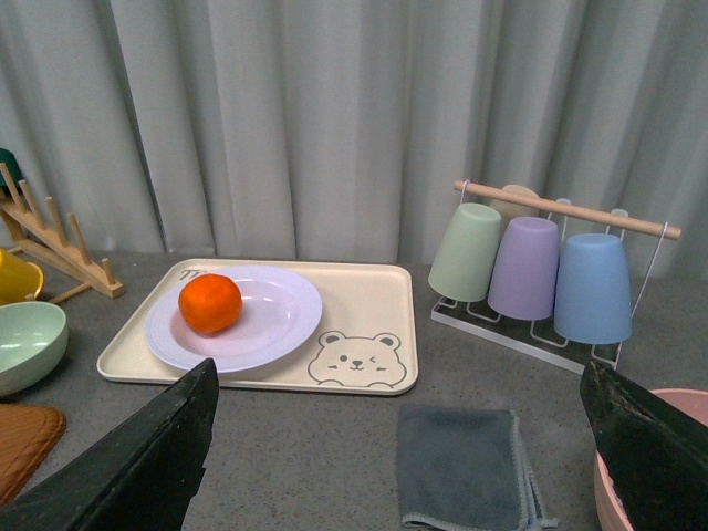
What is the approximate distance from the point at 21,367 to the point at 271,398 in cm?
26.5

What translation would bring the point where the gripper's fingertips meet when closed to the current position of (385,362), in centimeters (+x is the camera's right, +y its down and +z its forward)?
(3.0, 9.0, 44.2)

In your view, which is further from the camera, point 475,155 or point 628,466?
point 475,155

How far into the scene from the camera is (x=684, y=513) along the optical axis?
0.073m

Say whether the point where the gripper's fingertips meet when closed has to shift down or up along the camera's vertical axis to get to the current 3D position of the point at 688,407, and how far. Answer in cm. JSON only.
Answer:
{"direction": "down", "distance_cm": 9.1}

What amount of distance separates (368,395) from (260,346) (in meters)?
0.153

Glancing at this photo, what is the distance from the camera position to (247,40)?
1.931 feet

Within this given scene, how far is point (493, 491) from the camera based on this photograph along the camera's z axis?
0.385 metres

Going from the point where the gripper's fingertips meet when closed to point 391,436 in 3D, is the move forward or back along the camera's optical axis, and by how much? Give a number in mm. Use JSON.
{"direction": "forward", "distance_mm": 344}

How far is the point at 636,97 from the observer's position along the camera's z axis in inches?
24.00

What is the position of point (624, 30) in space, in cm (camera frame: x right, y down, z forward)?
(36.0, -32.1, 58.3)

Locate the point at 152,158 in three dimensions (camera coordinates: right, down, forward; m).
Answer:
(-0.313, -0.173, 0.677)

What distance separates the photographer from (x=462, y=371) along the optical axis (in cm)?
53.4

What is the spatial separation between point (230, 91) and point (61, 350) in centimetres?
40.1

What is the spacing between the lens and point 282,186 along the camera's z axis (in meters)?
0.699

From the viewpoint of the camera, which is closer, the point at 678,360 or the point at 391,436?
the point at 391,436

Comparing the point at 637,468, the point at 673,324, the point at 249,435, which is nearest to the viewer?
the point at 637,468

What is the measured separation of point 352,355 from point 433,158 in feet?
1.106

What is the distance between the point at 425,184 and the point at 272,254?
286mm

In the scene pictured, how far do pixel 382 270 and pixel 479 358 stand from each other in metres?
0.242

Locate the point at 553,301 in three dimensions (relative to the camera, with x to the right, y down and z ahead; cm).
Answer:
(23.7, 3.7, 52.3)

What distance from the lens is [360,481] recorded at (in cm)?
39.9

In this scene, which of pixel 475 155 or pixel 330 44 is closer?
pixel 330 44

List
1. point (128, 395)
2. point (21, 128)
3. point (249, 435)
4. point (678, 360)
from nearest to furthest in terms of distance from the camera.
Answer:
point (249, 435)
point (128, 395)
point (678, 360)
point (21, 128)

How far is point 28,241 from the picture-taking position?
2.562 feet

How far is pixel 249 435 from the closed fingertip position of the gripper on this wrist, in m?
0.390

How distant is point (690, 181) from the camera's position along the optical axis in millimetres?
664
